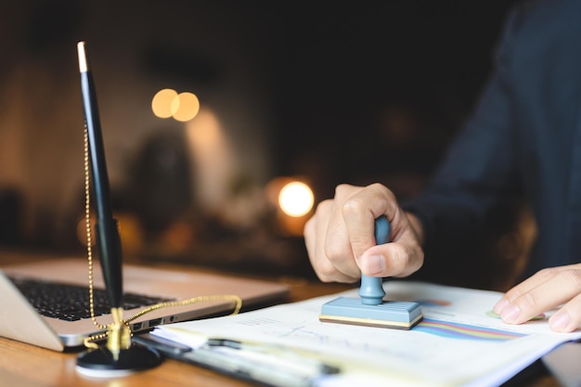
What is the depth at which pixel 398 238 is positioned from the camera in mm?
612

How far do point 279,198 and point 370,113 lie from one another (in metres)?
0.85

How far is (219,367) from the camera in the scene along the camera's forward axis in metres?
0.37

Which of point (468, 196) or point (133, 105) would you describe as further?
point (133, 105)

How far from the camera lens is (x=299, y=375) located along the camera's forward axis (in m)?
0.34

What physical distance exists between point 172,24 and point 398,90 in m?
1.61

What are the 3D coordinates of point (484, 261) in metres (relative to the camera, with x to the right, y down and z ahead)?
(0.98, 0.34, 2.75)

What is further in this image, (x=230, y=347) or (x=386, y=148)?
(x=386, y=148)

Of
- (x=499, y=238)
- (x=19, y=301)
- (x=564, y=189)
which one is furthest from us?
(x=499, y=238)

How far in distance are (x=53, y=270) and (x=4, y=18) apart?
316 centimetres

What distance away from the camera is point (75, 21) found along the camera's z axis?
135 inches

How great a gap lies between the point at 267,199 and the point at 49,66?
1.70 m

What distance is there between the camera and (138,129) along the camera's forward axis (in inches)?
142

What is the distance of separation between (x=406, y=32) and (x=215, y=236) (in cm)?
185

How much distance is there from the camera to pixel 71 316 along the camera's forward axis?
48 centimetres

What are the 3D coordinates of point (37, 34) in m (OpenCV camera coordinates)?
(-1.61, -1.01, 3.49)

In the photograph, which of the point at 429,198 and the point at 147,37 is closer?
the point at 429,198

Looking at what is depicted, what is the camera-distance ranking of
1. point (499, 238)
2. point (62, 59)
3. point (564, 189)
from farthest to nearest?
point (62, 59)
point (499, 238)
point (564, 189)

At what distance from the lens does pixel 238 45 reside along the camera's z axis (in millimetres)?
4234

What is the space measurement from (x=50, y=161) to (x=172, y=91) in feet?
2.99

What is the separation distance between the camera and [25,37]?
3.50 metres

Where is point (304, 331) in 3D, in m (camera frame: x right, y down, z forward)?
(0.01, 0.11, 0.44)

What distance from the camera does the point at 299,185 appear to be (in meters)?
3.64
